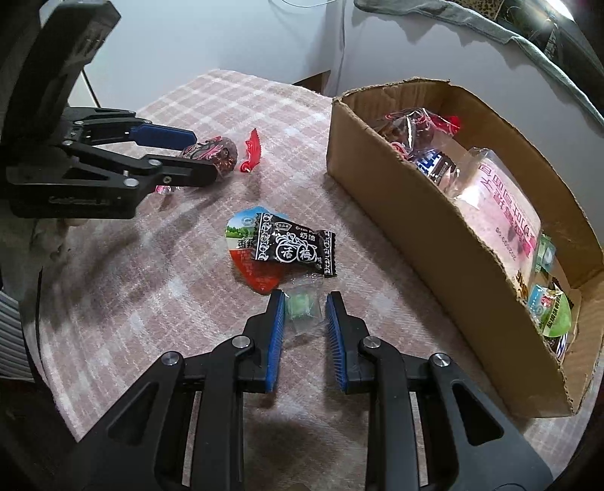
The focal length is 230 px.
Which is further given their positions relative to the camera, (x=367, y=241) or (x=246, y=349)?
(x=367, y=241)

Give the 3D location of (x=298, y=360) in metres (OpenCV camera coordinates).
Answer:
(-0.003, 0.064, 0.110)

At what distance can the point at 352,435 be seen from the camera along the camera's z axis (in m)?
0.088

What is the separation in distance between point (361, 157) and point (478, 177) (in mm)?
86

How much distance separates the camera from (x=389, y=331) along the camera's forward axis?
0.117m

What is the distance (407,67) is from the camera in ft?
1.424

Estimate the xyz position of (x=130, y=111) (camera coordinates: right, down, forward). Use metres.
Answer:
(-0.152, -0.112, 0.139)

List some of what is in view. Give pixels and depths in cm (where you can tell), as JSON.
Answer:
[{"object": "cardboard box", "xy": [434, 242], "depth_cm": 10.2}, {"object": "small clear-wrapped green candy", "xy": [302, 308]}, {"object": "black packet", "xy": [293, 246], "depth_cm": 12.4}]

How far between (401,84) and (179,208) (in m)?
0.199

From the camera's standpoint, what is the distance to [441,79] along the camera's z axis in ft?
1.299

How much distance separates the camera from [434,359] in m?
0.063

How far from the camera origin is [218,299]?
125 millimetres

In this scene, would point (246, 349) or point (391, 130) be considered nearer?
point (246, 349)

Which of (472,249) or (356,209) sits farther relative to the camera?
(356,209)

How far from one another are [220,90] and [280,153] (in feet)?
0.564

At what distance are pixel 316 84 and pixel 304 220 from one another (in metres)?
0.690

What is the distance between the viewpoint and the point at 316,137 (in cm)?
19.5

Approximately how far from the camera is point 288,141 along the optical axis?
0.630 ft
